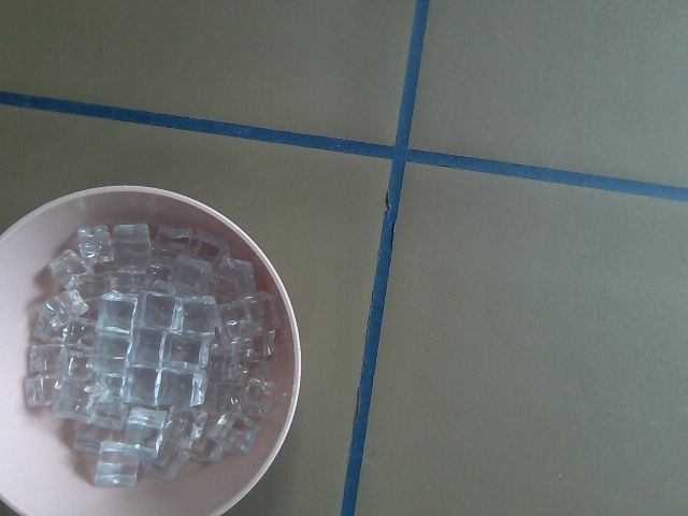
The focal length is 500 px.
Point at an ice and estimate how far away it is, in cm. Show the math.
Pixel: (94, 241)
Opposite edges: (92, 227), (97, 262)
Span in the image = √((97 - 92)² + (262 - 227)²) = 35 px
True span ≈ 2.3 cm
Distance from the camera = focal length × true span / span in the image = 500 × 2.3 / 35 = 32.9 cm
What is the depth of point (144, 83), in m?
0.385
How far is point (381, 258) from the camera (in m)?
0.379
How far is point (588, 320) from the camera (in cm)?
37.7
